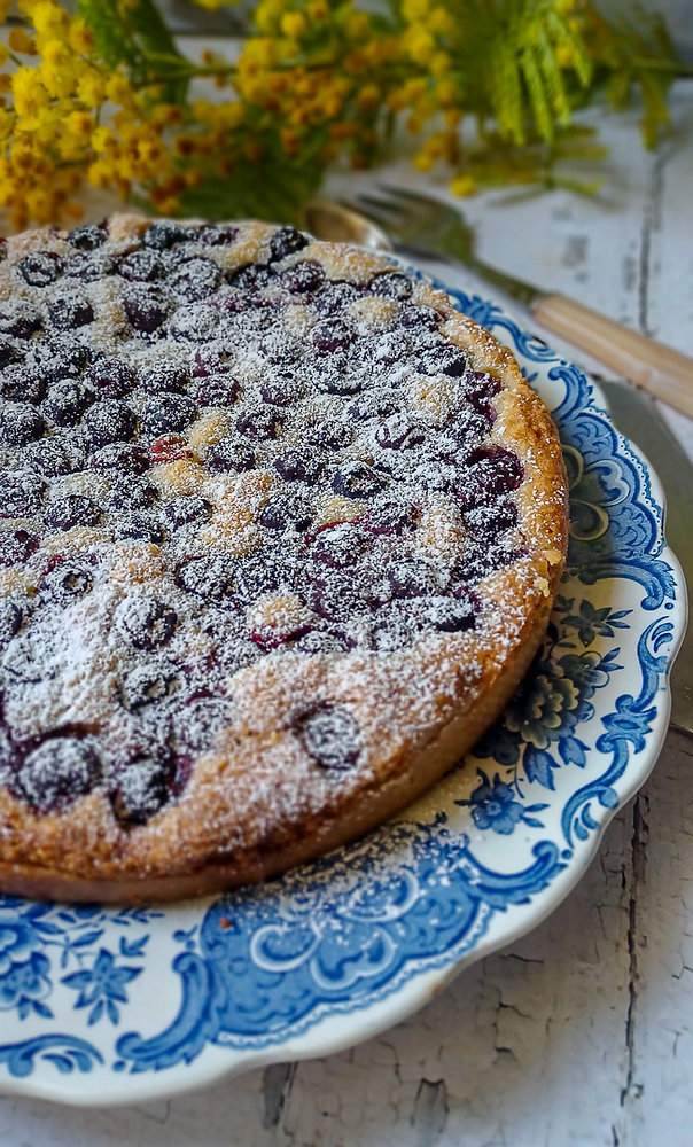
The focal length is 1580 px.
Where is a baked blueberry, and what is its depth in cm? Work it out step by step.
Position in the image: (57, 773)
Opposite edges: (24, 795), (93, 750)
Apparent span = √((93 - 24)² + (795 - 750)²) = 82 px
True span ≈ 1.4 cm
Depth = focal length · true span / apparent span = 1580 · 1.4 / 82 = 27.0 cm
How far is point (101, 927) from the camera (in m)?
0.265
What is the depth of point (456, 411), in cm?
33.0
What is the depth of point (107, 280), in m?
0.356
